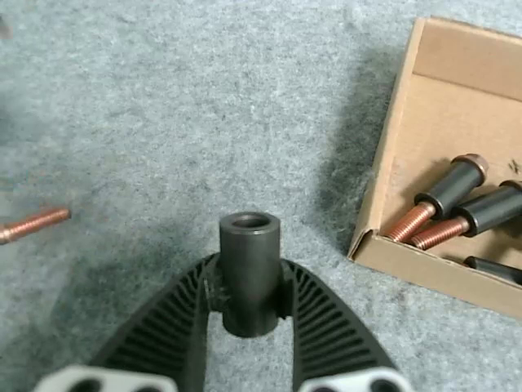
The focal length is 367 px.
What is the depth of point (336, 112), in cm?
23.0
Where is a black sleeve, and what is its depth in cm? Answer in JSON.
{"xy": [249, 261], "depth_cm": 10.7}
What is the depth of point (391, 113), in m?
0.18
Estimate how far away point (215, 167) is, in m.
0.21
